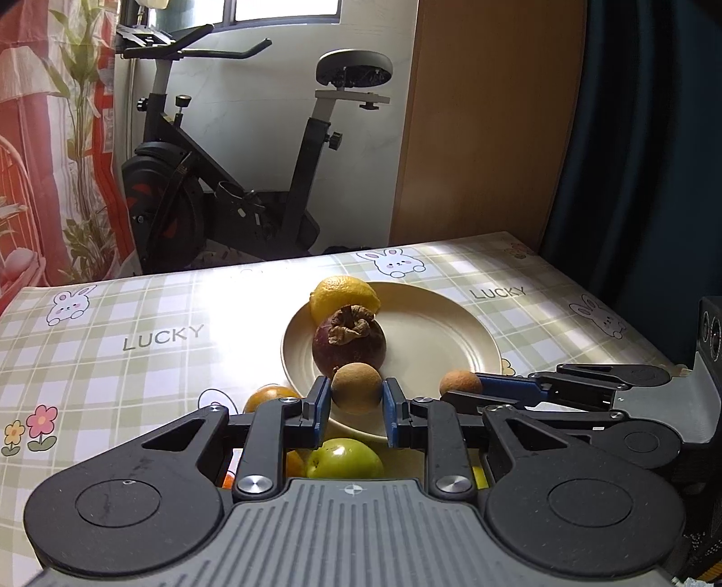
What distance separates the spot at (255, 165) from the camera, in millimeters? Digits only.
1190
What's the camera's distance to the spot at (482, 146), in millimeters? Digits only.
523
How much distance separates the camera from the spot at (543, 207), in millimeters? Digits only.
566
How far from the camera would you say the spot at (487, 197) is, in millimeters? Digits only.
578
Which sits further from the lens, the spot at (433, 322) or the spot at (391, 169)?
spot at (391, 169)
